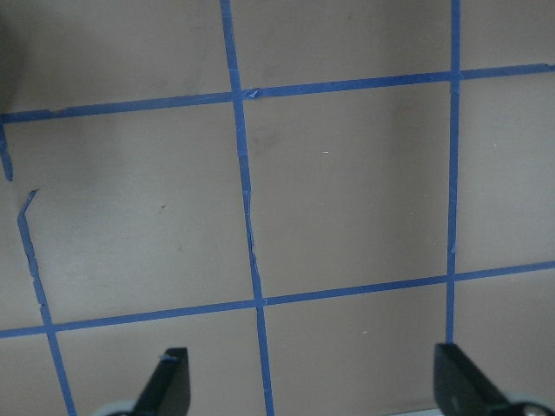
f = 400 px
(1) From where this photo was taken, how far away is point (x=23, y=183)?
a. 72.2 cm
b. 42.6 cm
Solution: b
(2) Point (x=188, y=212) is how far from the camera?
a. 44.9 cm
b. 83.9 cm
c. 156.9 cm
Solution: a
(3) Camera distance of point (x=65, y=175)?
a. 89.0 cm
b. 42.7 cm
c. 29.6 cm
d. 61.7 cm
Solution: b
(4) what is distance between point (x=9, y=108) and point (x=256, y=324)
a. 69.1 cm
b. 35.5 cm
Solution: b
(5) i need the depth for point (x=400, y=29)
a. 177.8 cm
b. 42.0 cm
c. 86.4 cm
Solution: b
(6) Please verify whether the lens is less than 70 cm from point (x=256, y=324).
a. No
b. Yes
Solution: b
